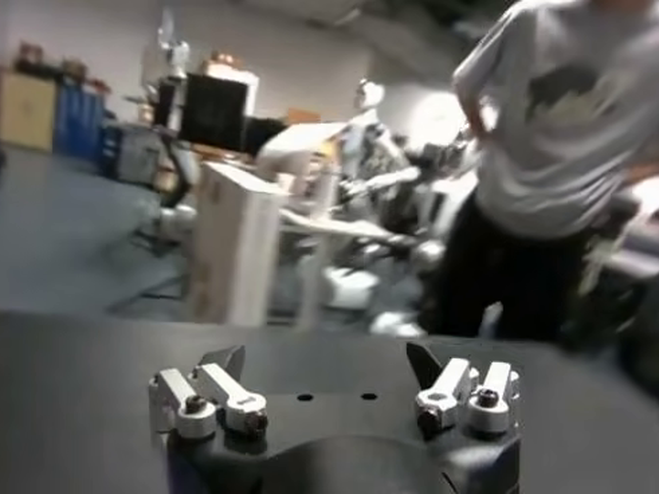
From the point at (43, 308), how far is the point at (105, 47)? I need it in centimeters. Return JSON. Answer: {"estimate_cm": 601.5}
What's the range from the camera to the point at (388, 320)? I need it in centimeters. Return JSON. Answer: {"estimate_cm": 231.7}
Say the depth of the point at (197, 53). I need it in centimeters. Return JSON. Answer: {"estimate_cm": 678.9}
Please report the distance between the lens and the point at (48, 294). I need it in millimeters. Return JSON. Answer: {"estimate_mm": 2303}
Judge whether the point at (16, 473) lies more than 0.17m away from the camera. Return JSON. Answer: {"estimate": true}
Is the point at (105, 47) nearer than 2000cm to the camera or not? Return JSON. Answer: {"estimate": true}
